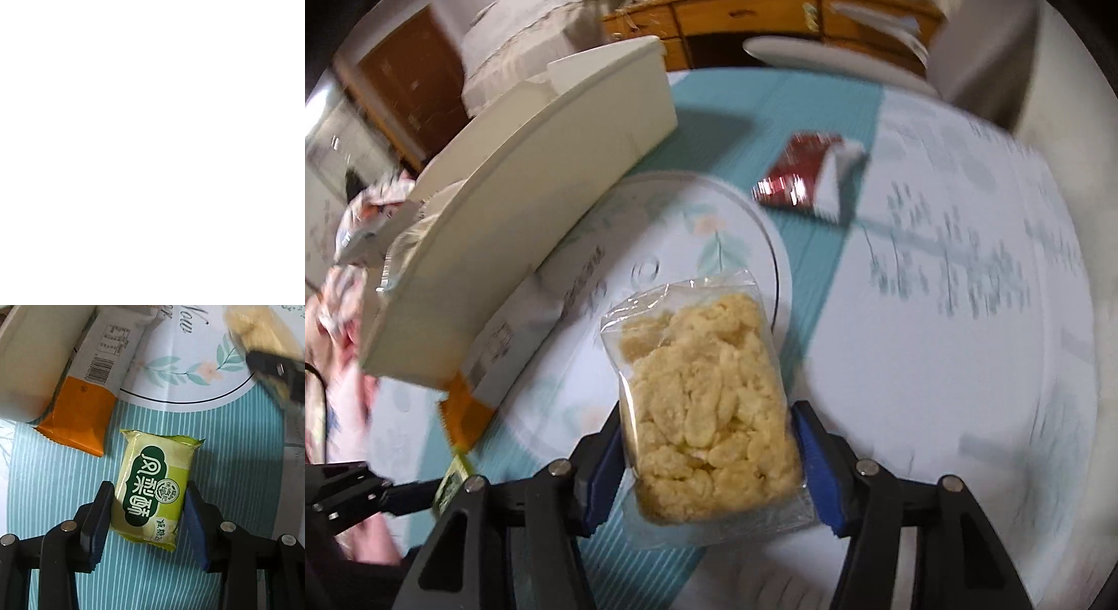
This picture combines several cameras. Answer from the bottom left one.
What's the green pastry pack @ 153,491's width? No need to be exact.
=> Roughly 34 millimetres.
Checking: how far is the green pastry pack @ 153,491 from the white bin @ 34,340? No need to be exact.
=> About 96 millimetres.
